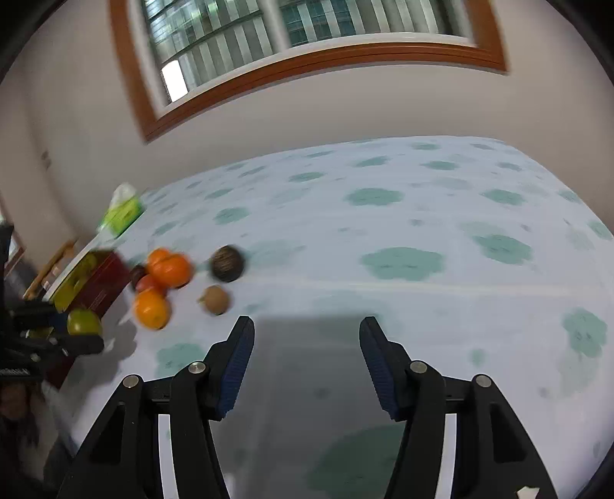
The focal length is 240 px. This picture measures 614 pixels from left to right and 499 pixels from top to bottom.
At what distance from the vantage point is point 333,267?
0.661 ft

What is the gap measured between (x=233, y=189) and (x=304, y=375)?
39.7 centimetres

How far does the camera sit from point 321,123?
2.220 feet

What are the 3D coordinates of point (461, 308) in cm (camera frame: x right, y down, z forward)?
(10.9, 3.3, 13.6)

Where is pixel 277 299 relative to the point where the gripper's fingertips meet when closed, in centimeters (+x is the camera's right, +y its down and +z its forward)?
(-2.4, -0.5, 6.0)

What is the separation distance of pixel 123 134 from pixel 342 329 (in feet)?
4.579

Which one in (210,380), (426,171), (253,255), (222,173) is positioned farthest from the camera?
(222,173)

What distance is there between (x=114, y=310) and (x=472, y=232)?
0.432 metres

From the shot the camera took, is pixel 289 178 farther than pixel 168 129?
No

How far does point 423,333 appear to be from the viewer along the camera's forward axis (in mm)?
134

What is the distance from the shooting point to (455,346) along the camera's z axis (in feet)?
0.389

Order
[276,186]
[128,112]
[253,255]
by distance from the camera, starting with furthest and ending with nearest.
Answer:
1. [128,112]
2. [276,186]
3. [253,255]

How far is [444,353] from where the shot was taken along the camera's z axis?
0.387 feet

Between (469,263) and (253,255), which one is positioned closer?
(469,263)

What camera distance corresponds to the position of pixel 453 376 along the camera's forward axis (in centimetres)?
10.5

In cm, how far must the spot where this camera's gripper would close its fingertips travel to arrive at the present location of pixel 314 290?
5.9

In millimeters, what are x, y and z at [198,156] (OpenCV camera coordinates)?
(-453, -446, 861)

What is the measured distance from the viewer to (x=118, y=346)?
18.5 cm

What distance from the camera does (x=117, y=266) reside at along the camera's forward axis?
260 millimetres

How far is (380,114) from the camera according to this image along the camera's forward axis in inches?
23.95

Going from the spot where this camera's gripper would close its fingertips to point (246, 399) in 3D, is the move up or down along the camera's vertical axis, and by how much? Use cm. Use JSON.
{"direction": "down", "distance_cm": 5.1}

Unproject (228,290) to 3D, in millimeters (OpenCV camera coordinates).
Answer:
(-72, 28, 212)

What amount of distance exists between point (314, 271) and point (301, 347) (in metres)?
0.073

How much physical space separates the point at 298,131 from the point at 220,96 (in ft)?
1.094

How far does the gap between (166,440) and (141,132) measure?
1.254 metres

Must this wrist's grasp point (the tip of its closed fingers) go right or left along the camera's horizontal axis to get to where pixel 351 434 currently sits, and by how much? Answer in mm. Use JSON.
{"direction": "right", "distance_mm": 23}
